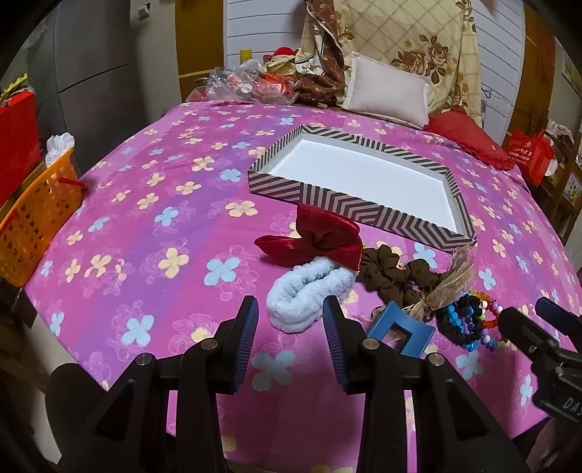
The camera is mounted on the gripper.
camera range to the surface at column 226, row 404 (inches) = 5.5
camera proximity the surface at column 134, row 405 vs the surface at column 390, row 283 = surface at column 134, row 405
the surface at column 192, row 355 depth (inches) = 2.6
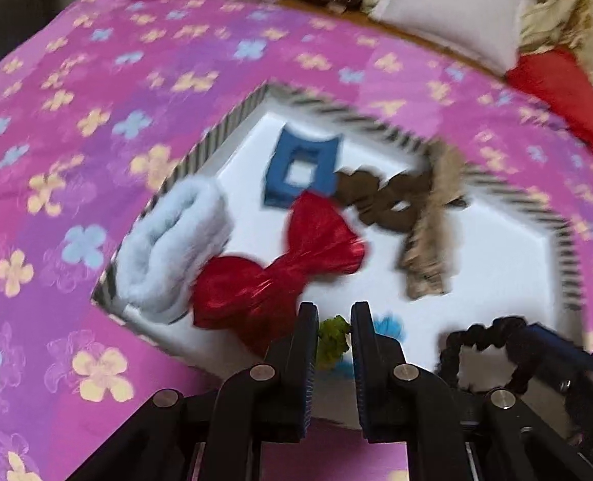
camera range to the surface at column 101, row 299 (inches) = 5.7
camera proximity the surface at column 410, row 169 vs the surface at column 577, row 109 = surface at column 410, row 169
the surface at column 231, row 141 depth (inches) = 9.4
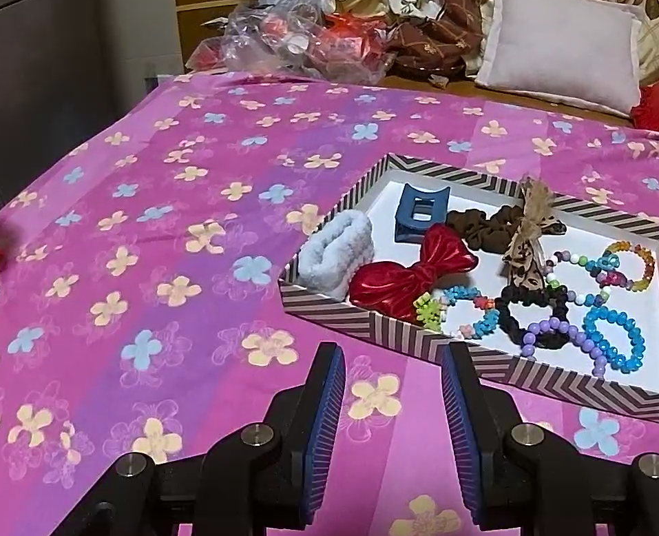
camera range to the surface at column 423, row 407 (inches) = 10.8
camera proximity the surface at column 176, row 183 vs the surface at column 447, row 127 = surface at column 176, row 183
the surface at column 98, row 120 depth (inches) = 49.4
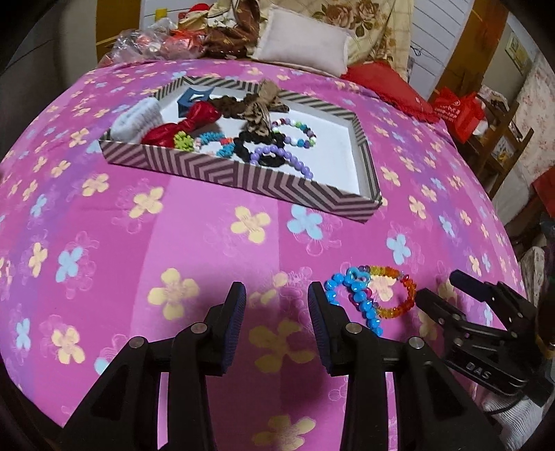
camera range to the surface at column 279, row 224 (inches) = 7.9
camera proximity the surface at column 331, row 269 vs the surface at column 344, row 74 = surface at column 331, row 269
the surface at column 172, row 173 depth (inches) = 8.0
